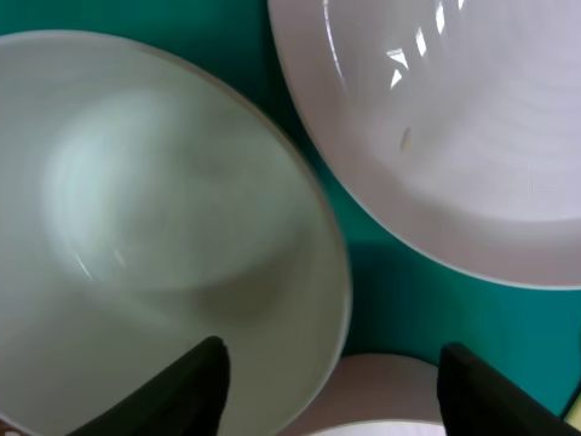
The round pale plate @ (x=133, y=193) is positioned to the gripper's left.
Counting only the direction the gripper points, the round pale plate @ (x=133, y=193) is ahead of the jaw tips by 2.2 inches.
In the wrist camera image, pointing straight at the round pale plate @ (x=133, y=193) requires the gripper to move up.
